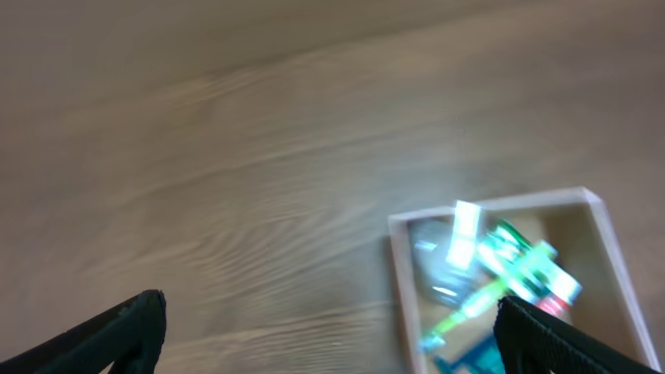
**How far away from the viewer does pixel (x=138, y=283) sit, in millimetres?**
About 435 mm.

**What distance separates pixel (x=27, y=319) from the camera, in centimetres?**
About 43.5 cm.

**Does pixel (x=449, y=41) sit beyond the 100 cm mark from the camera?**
No.

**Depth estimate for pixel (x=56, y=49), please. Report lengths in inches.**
About 22.4 in.

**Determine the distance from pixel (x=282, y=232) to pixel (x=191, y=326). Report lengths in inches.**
About 6.2 in.

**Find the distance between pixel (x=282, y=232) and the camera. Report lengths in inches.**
About 17.2 in.

